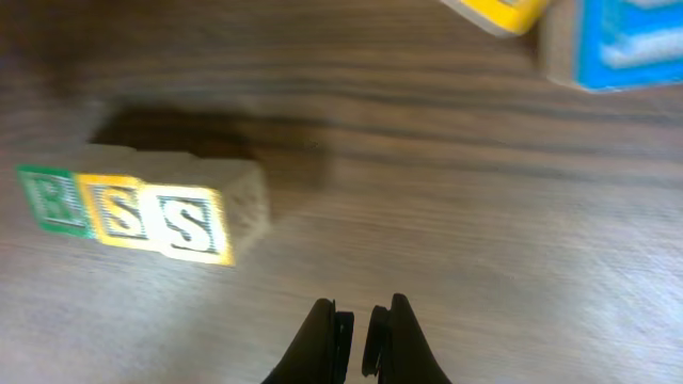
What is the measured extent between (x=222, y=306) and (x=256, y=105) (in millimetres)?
109

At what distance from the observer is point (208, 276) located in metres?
0.17

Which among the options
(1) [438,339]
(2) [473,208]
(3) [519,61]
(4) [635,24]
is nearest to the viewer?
(4) [635,24]

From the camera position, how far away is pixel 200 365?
0.673ft

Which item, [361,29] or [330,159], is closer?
[361,29]

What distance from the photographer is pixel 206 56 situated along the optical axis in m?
0.13

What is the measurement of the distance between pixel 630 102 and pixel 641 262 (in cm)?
5.5

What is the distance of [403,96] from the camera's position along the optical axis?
0.376 feet

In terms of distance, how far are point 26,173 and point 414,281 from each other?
15.9cm

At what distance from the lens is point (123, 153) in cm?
14.8

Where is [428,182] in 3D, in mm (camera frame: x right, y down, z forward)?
(32, -3, 124)

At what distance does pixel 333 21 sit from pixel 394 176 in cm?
5.6

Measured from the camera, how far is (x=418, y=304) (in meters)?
0.15

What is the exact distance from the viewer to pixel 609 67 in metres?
0.07

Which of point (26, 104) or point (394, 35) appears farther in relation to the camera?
point (26, 104)

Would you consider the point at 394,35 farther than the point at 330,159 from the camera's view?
No

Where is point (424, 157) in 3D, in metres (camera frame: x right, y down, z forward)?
(0.030, -0.012, 0.121)

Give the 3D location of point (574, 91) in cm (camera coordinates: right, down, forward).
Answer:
(7.0, -2.9, 10.1)

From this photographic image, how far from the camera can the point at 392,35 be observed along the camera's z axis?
0.11 meters

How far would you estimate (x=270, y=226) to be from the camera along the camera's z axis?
15.1 centimetres

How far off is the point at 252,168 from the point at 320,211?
3.2cm

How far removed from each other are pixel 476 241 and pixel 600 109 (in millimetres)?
57

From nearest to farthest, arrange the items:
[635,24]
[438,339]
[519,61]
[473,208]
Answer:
[635,24] < [519,61] < [473,208] < [438,339]
